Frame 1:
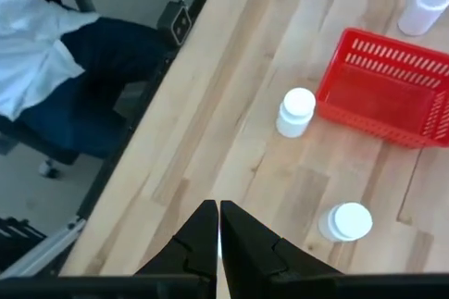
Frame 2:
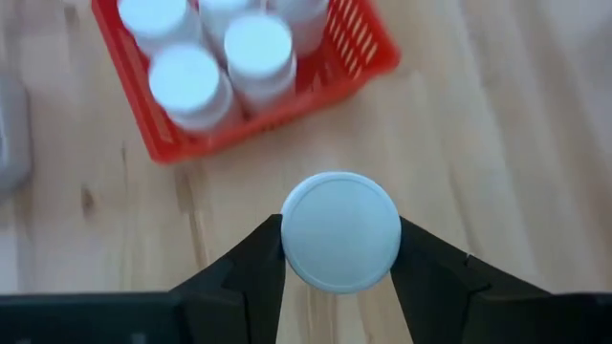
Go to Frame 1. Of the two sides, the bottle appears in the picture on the right.
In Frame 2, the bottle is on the left.
